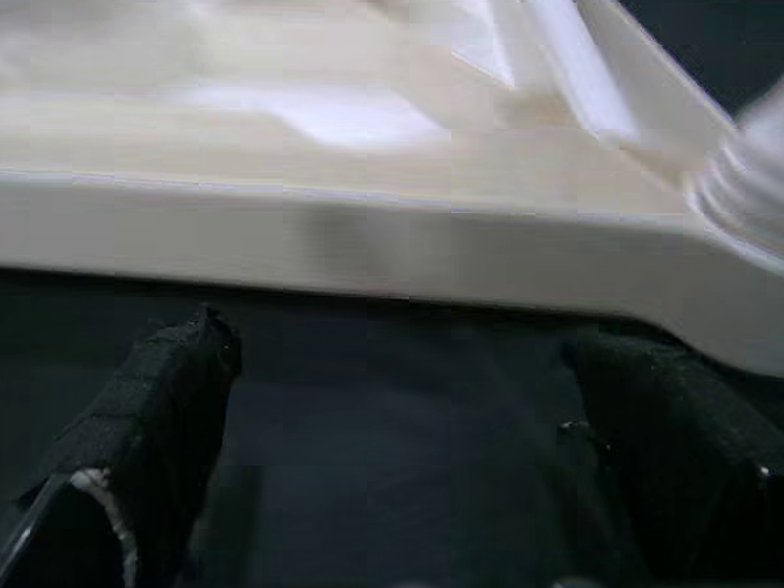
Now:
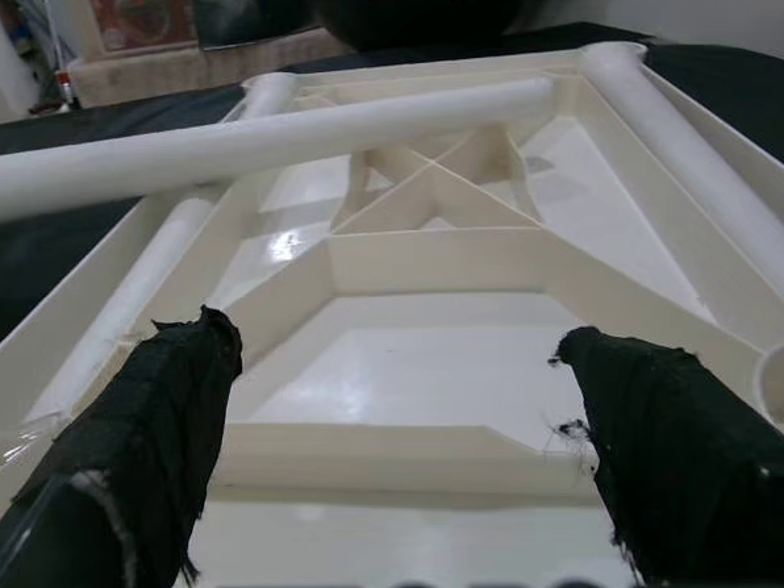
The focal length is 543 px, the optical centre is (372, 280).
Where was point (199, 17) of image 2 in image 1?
out of view
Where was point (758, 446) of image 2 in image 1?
on the gripper
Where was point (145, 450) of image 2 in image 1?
on the gripper
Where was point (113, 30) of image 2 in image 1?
out of view
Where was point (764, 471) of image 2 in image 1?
on the gripper
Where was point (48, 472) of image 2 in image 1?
on the gripper
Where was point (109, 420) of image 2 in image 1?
on the gripper
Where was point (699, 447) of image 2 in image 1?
on the gripper
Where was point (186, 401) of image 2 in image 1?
on the gripper
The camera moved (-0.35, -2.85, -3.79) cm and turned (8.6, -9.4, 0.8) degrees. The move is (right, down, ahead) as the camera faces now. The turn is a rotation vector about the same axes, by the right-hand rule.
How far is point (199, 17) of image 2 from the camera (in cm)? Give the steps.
In image 1: out of view, so can't triangulate
Estimated depth ≈ 92.2 cm
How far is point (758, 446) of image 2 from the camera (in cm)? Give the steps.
In image 1: it moves with the camera, so can't triangulate
Estimated depth ≈ 6.1 cm
